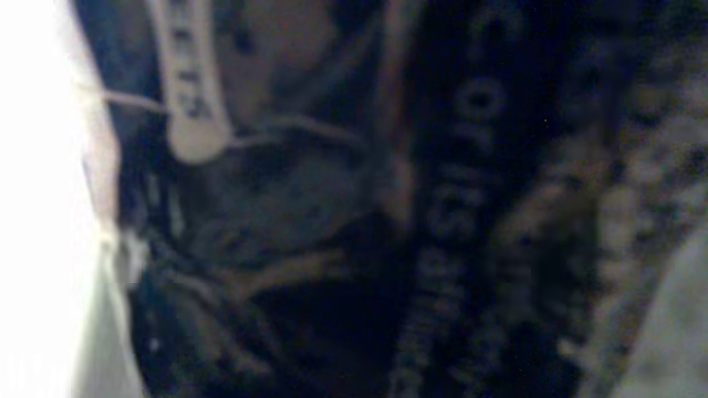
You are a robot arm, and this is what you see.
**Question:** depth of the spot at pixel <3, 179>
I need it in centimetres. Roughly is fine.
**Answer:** 18 centimetres

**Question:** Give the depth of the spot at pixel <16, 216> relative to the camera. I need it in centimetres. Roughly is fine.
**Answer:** 18 centimetres

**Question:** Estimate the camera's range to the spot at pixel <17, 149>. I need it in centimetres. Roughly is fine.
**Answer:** 18 centimetres

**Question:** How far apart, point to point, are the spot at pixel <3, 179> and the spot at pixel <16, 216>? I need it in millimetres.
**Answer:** 19 millimetres

